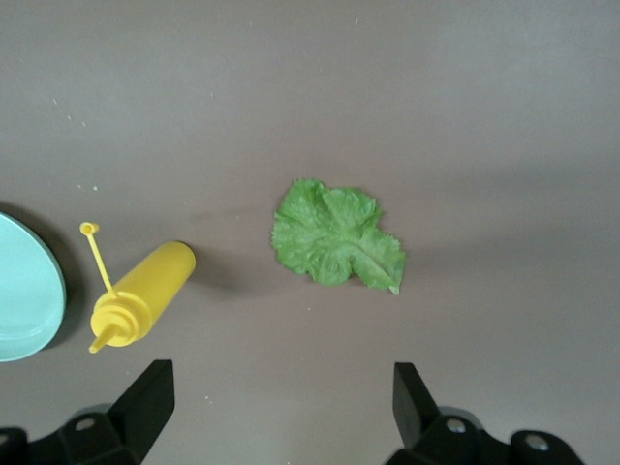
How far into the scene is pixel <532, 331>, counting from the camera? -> 17.9 in
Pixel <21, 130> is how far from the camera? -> 15.7 in
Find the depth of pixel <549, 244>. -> 16.6 in
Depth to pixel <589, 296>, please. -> 17.3 in
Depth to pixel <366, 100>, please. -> 15.1 in
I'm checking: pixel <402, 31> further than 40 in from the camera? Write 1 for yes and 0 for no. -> 0
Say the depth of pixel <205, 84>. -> 15.0 in
